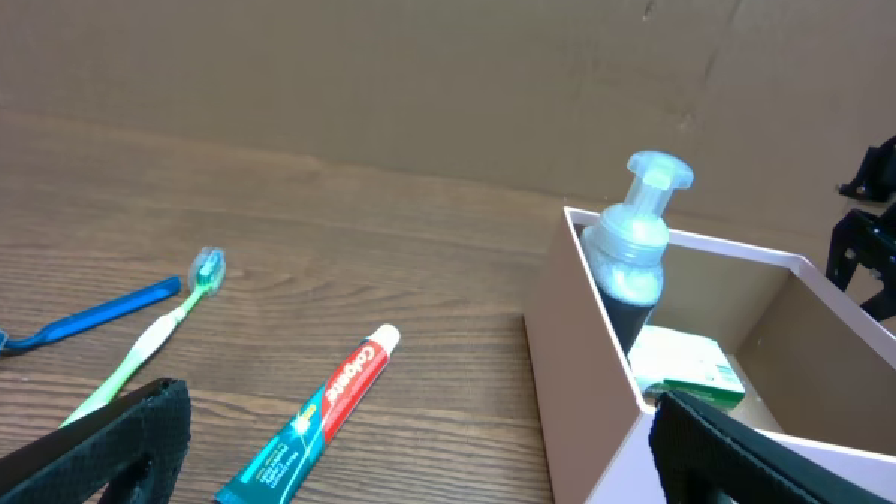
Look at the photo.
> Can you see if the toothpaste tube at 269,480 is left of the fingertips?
Yep
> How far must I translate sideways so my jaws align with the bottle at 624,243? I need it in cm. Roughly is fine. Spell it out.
Twelve centimetres right
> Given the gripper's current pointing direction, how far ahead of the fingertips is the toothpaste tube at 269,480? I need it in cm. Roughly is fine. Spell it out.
Nine centimetres
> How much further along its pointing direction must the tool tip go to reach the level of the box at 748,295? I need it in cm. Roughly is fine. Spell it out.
Twenty-four centimetres
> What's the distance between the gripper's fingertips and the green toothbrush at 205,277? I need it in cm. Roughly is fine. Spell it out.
Twenty-nine centimetres
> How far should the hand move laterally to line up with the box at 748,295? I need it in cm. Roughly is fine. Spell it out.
Twenty-five centimetres right
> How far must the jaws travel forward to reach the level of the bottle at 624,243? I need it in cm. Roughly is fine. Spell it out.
Eighteen centimetres
